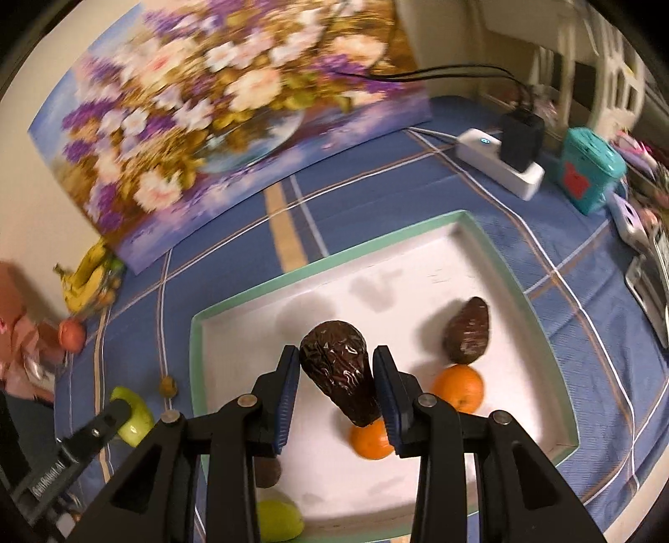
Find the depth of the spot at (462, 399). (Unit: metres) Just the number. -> 0.13
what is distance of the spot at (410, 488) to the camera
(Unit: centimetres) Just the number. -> 14
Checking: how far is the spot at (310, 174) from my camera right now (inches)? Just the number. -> 13
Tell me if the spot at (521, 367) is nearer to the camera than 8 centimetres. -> Nope
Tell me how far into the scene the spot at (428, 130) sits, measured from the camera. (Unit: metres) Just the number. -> 0.32
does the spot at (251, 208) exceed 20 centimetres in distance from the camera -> Yep
